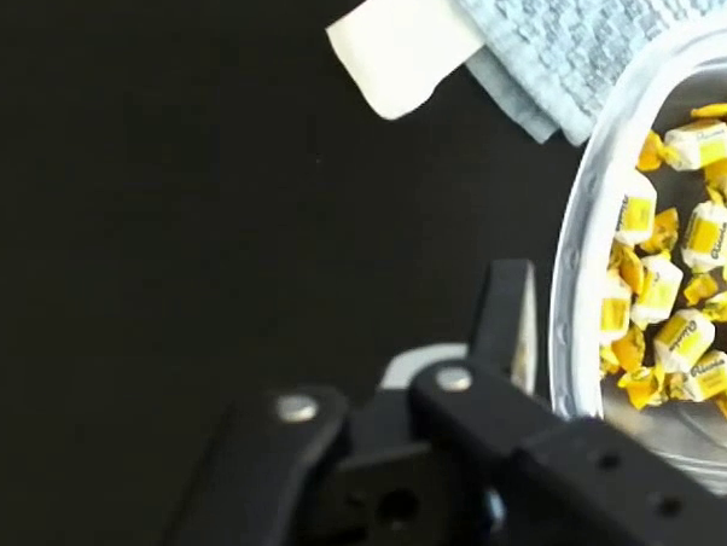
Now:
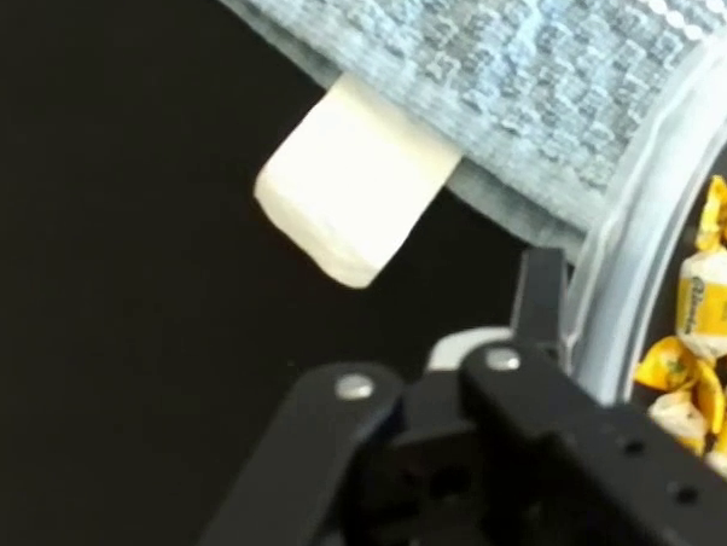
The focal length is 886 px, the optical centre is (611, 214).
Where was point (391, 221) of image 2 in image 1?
[422, 78]
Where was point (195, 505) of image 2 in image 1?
[223, 248]
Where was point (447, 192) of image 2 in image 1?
[465, 67]
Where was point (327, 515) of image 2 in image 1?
on the gripper
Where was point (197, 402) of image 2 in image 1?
[243, 173]
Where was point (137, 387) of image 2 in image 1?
[198, 150]
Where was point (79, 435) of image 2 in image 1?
[143, 176]
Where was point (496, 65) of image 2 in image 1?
out of view
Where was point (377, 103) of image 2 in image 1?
out of view
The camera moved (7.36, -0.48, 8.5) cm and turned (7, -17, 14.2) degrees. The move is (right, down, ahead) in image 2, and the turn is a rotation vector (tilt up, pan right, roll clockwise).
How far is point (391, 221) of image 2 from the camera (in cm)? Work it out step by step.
Match in image 1: (422, 78)
Lens distortion: small
With the camera's turn undone = (422, 78) rotated by (-7, 17, -14.2) degrees = (673, 206)
Disparity in x = 673 - 391 = 282 px
Pixels from centre = 673 - 611 = 62 px
Depth = (focal length · move right - pixels from centre · move ahead) / disparity = (886 · 7.36 - 62 · 8.5) / 282 = (6520.96 - 527) / 282 = 5993.96 / 282 = 21.3 cm
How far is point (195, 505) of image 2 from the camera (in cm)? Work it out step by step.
Match in image 1: (223, 248)
Lens distortion: small
With the camera's turn undone = (223, 248) rotated by (-7, 17, -14.2) degrees = (533, 408)
Disparity in x = 533 - 195 = 338 px
Pixels from centre = 533 - 611 = -78 px
Depth = (focal length · move right - pixels from centre · move ahead) / disparity = (886 · 7.36 - (-78) · 8.5) / 338 = (6520.96 - (-663)) / 338 = 7183.96 / 338 = 21.3 cm
